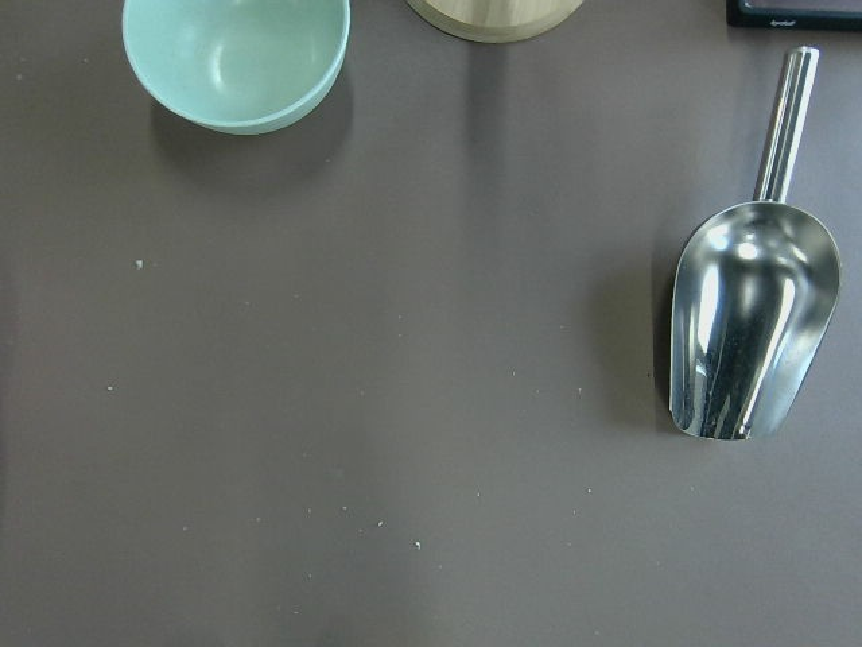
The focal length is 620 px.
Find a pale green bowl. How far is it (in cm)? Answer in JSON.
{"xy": [237, 66], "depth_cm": 41.1}
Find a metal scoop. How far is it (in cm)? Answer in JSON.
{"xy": [758, 270], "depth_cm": 38.2}
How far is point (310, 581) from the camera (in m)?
0.391
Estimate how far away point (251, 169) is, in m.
0.416
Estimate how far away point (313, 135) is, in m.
0.418
